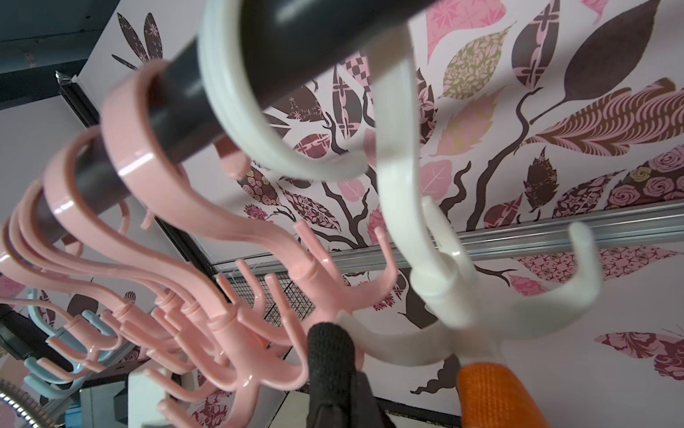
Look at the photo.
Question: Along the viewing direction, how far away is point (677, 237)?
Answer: 12.4 inches.

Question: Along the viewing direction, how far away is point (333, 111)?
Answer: 17.4 inches.

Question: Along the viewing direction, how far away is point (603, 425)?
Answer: 19.7 inches.

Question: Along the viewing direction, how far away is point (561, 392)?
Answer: 20.3 inches.

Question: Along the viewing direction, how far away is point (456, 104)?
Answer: 14.5 inches.

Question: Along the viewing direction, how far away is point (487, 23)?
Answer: 12.3 inches.

